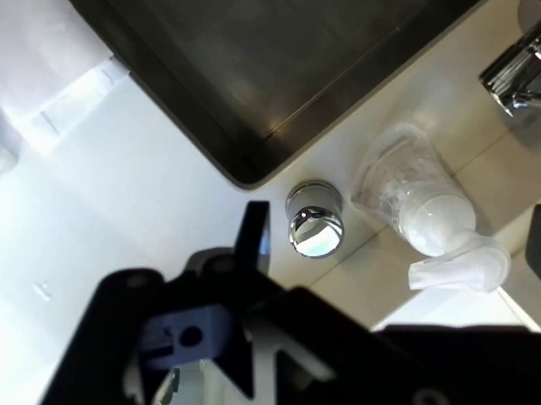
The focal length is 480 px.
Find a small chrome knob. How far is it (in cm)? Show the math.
Pixel: (312, 207)
Opposite edges: (289, 221), (339, 217)
Size in pixels = √((339 - 289)² + (221 - 217)²) = 50 px
True size ≈ 3.6 cm
Depth = focal length · true size / size in pixels = 480 · 3.6 / 50 = 34.6 cm
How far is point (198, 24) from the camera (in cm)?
51.1
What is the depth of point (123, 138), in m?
0.367
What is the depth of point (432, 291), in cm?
32.2
